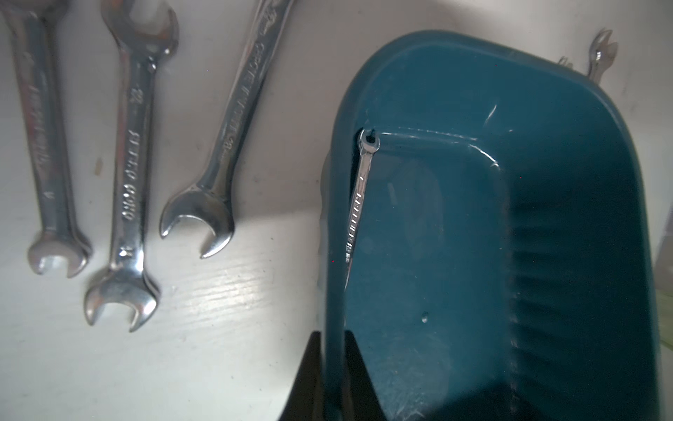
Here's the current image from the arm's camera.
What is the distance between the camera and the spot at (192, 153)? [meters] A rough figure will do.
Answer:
0.12 meters.
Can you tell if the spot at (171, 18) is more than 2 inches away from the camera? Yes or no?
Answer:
Yes.
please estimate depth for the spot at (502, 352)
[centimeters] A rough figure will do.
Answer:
16 centimeters.
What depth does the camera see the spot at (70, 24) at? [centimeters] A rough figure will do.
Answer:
9 centimeters.
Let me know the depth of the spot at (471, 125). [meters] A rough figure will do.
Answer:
0.14 meters.
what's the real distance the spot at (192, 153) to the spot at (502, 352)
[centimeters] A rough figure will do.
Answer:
22 centimeters.
